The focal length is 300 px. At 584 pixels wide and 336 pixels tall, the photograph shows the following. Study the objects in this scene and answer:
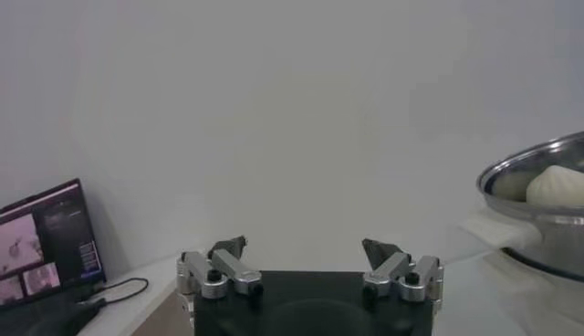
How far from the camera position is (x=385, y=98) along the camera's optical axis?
637mm

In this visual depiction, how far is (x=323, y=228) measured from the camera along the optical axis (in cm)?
69.3

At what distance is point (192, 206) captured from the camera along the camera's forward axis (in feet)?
2.404

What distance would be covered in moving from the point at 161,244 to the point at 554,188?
2.590 feet

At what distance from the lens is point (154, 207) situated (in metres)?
0.748

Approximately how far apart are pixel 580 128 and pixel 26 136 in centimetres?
127.3

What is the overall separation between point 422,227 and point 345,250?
0.176m

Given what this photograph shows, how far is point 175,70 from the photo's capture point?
0.696 m

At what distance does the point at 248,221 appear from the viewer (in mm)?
717

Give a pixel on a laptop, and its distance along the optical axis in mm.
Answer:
(46,242), 755 mm

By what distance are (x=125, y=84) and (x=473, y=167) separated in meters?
0.812

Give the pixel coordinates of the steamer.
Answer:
(562, 239)

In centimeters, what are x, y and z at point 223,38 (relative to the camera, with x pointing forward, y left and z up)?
(67.1, 15.4, 30.0)

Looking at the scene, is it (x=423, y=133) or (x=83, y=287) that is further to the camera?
(x=83, y=287)

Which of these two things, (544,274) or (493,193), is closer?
(544,274)

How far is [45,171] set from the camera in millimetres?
780

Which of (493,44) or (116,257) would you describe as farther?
(116,257)

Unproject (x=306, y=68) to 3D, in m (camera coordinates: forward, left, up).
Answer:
(0.653, -0.031, 0.227)

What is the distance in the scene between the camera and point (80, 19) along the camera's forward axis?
71.5 cm
